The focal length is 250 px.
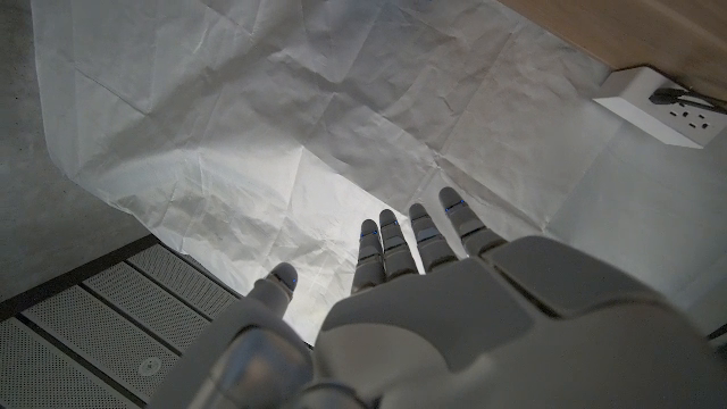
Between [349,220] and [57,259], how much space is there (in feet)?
4.636

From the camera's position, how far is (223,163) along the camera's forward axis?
596 millimetres

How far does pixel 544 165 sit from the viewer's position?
1.492 feet

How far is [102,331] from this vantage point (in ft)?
3.516

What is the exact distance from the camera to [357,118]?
19.43 inches

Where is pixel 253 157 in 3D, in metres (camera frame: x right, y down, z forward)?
(-0.232, -0.110, 0.560)

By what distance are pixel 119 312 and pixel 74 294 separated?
0.645ft

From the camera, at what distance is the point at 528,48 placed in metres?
0.442

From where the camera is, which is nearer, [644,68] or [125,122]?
[644,68]

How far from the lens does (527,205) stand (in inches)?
18.32

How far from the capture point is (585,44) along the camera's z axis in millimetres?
397

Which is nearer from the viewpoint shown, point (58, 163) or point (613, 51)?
point (613, 51)

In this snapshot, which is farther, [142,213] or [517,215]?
[142,213]

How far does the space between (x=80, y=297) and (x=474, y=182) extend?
1.643 meters

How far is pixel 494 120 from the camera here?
0.457 meters

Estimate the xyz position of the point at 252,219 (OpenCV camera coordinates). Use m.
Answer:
(-0.272, 0.021, 0.652)

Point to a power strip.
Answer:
(666, 110)

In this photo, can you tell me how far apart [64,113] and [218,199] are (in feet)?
1.956
